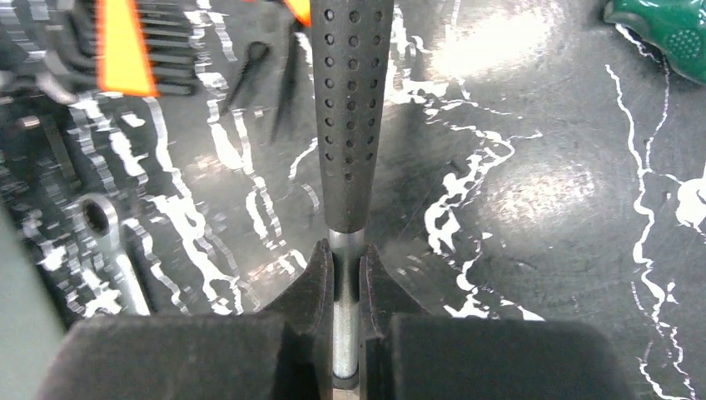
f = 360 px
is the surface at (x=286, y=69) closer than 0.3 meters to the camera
yes
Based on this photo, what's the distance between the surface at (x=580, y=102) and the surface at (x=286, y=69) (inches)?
My estimate is 5.4 inches.
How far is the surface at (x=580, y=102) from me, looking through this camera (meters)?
0.155 meters.
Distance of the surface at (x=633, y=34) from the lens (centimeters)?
14.4 centimeters, roughly.
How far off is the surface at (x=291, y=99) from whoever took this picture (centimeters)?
Approximately 18.7 centimeters.
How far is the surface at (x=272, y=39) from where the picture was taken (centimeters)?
Roughly 18.1 centimeters from the viewpoint.
